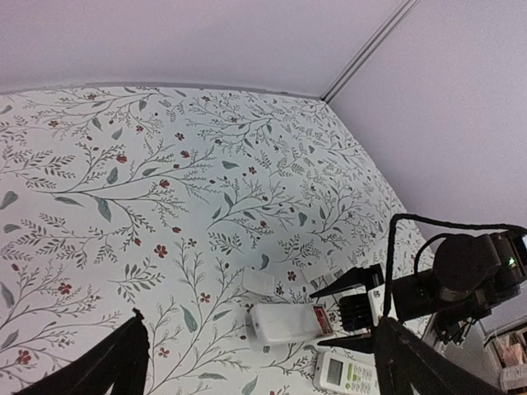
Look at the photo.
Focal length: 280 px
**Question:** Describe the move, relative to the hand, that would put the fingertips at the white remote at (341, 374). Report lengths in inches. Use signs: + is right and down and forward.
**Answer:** +4.4, +11.3, +5.0

